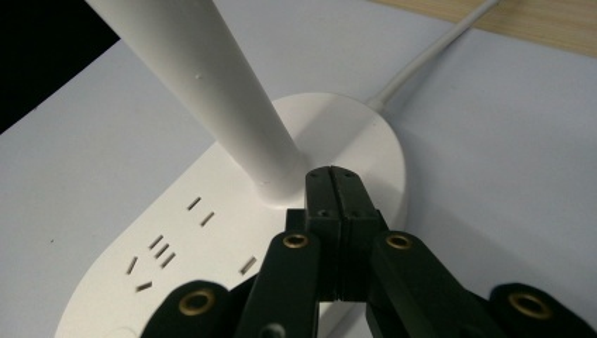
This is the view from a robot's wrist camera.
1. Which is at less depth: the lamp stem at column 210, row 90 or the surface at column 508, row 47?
The lamp stem at column 210, row 90 is the nearer one.
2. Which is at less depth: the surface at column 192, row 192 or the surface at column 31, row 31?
The surface at column 192, row 192 is the nearer one.
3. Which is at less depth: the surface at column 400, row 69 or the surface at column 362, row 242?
The surface at column 362, row 242 is the nearer one.
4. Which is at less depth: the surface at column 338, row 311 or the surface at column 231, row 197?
The surface at column 338, row 311 is the nearer one.
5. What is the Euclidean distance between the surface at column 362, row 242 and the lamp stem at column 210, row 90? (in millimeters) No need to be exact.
Around 54 mm.
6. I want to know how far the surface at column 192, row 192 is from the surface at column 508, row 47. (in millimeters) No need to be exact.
About 187 mm.
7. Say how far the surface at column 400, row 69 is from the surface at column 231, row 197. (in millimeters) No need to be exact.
approx 128 mm
